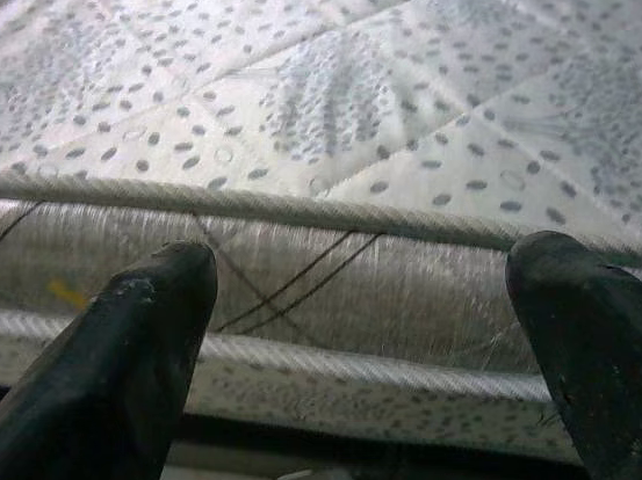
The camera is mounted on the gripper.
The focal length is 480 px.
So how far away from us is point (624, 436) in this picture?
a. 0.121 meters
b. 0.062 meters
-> b. 0.062 meters
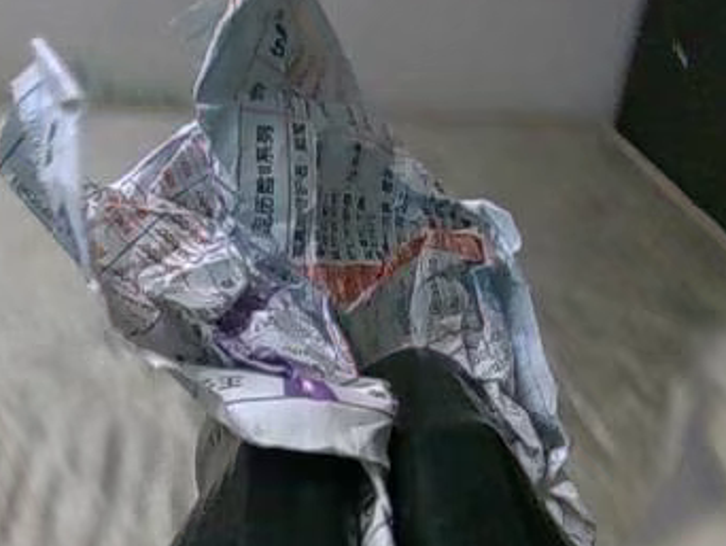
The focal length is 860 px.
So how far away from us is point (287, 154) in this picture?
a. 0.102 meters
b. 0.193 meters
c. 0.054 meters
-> a. 0.102 meters
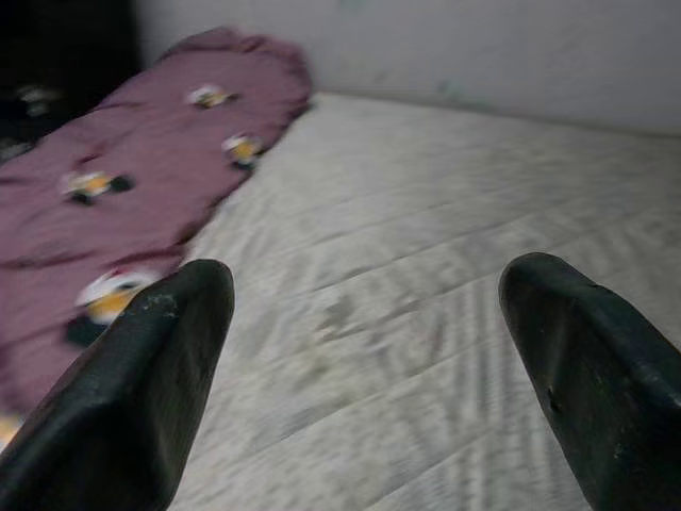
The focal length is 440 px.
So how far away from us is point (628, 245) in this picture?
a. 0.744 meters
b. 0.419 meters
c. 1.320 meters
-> a. 0.744 meters
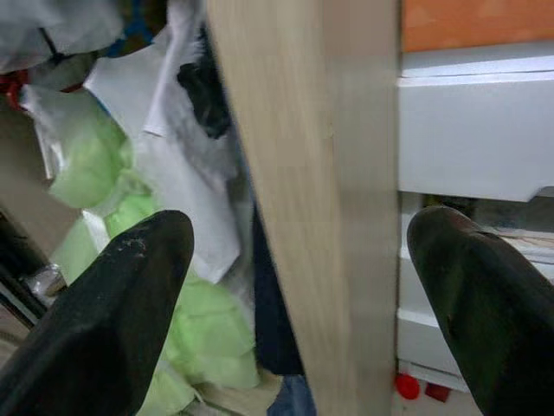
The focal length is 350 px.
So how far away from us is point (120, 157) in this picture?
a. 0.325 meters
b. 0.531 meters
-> b. 0.531 meters
